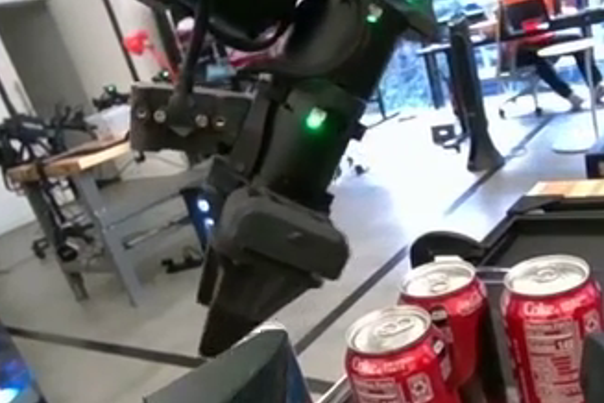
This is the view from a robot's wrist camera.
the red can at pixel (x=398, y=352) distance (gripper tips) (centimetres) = 23.8
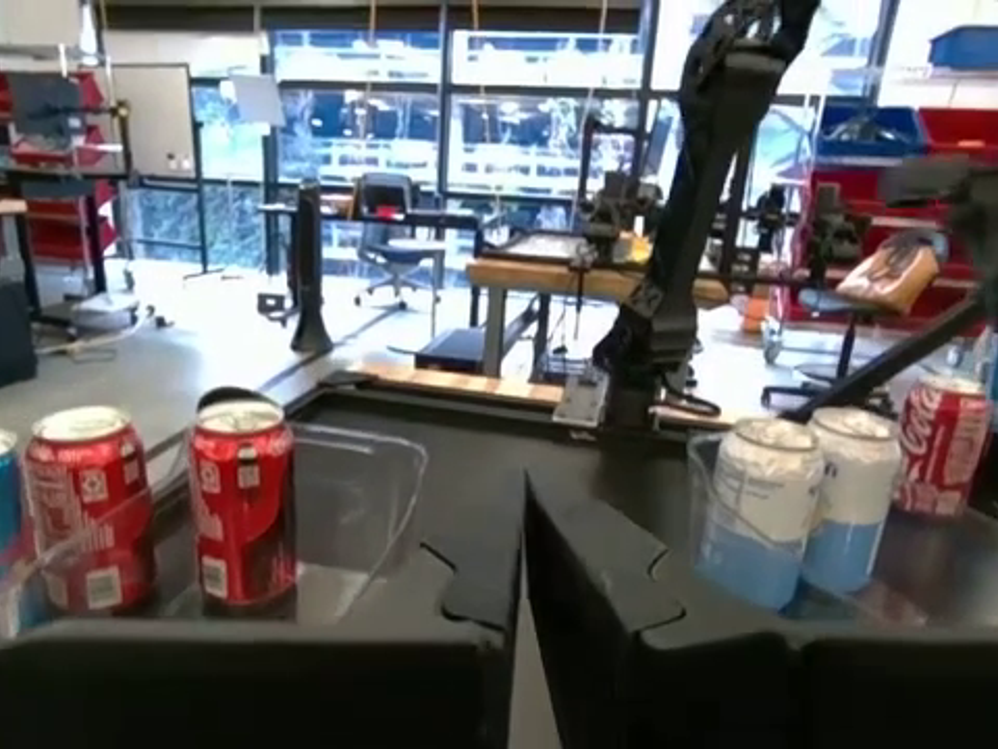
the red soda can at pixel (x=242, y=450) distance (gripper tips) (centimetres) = 32.7
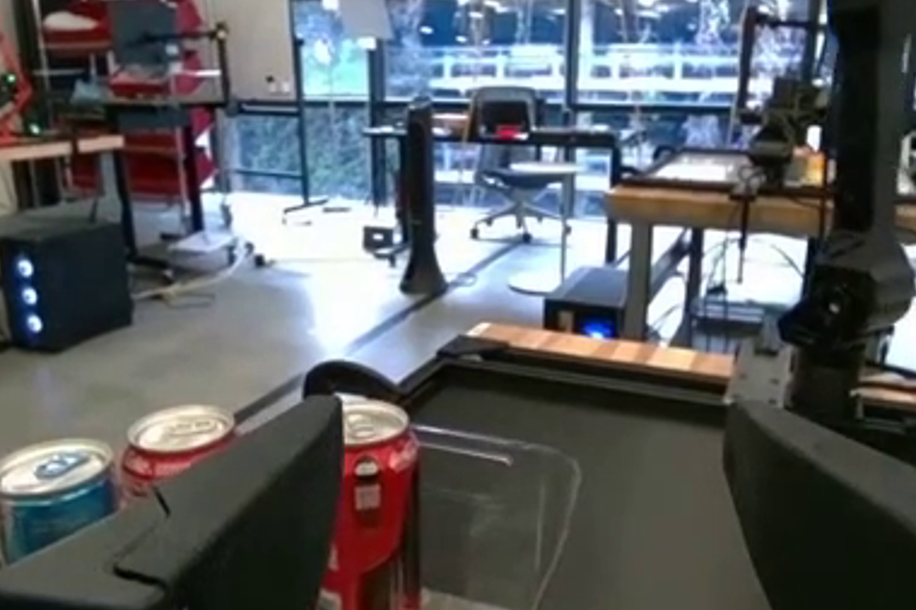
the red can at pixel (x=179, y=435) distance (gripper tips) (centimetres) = 34.8
